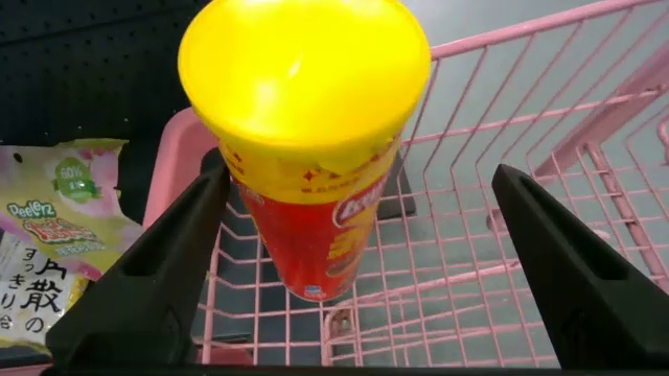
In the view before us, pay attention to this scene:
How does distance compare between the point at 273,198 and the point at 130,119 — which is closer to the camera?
the point at 273,198

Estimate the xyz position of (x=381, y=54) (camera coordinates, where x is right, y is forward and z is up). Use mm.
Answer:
(12, 92, 36)

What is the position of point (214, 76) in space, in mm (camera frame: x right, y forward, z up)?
(-30, 87, 28)

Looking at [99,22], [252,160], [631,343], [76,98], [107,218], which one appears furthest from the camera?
[76,98]

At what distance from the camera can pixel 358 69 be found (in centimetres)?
8.9

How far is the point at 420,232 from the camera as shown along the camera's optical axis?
897mm

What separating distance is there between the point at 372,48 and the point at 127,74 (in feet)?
1.350

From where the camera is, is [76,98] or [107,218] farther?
[76,98]

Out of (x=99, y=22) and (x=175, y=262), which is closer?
(x=175, y=262)

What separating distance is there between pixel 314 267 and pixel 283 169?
0.318 feet

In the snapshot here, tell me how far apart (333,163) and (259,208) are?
0.046 metres

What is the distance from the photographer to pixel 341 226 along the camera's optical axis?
5.24 inches

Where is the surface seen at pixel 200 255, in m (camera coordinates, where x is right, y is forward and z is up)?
(-0.038, 0.098, -0.019)

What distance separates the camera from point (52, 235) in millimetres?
298

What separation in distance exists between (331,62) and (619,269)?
0.085 m

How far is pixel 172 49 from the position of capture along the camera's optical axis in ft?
1.223

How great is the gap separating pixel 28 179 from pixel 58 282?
190mm

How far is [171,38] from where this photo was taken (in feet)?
1.181

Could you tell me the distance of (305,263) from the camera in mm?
171

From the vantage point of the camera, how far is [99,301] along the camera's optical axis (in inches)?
2.73

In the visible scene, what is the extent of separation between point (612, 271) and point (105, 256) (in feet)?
1.192

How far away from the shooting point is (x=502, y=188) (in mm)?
117

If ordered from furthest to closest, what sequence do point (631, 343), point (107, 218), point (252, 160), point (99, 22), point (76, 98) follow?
point (76, 98) → point (99, 22) → point (107, 218) → point (252, 160) → point (631, 343)
